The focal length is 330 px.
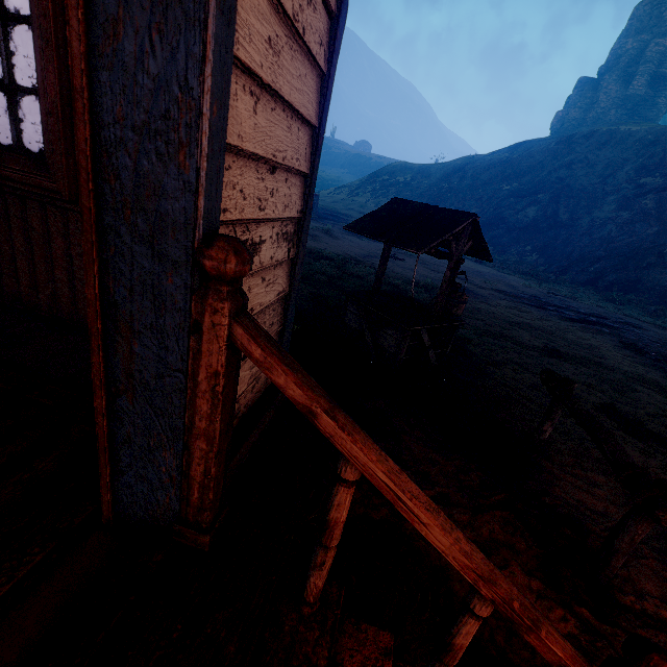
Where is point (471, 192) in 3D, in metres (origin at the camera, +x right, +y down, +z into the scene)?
(14.75, -15.08, 35.62)

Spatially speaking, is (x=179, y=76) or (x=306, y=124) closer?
(x=179, y=76)

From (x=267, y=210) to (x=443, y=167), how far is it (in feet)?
162

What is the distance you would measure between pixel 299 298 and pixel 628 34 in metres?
61.0

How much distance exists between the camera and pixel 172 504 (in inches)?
43.1

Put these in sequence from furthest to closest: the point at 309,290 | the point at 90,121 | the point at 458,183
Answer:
the point at 458,183
the point at 309,290
the point at 90,121

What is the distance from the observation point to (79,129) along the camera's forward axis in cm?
72

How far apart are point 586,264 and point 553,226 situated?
7.56 m

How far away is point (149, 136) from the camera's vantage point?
705mm

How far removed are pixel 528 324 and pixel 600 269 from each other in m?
15.9

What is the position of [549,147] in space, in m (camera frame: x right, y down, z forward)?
(22.82, -19.63, 35.19)

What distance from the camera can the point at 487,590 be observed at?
95 cm

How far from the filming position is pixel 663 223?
20.8 meters

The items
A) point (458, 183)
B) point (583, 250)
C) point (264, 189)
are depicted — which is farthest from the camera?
point (458, 183)

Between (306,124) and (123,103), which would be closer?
(123,103)

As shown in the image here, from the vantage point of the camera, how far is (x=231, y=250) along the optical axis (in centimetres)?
77

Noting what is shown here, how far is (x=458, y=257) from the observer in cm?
460

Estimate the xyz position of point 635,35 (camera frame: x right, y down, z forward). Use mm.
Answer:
(35594, -35102, 39344)

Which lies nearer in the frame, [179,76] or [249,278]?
[179,76]

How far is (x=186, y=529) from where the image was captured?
110 cm

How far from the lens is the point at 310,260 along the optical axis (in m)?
11.2

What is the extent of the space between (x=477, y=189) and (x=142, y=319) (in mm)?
41389

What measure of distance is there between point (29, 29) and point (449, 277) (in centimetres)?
807
